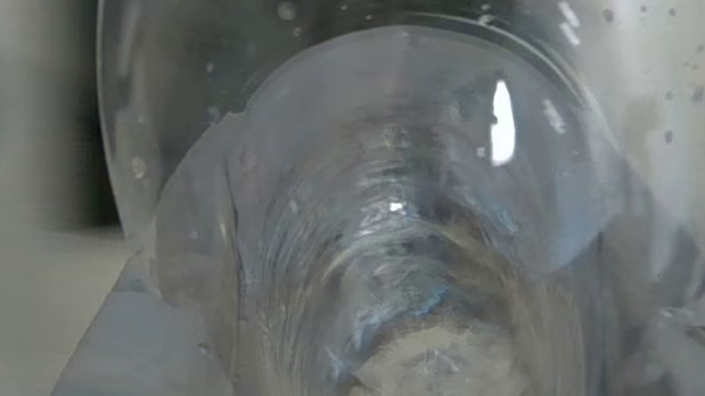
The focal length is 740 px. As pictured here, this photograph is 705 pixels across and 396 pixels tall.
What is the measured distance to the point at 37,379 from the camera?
392 millimetres

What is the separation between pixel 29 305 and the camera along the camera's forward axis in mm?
402

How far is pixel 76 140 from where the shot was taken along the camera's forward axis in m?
0.44

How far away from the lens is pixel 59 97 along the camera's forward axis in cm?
44.4

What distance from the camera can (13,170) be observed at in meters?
0.42
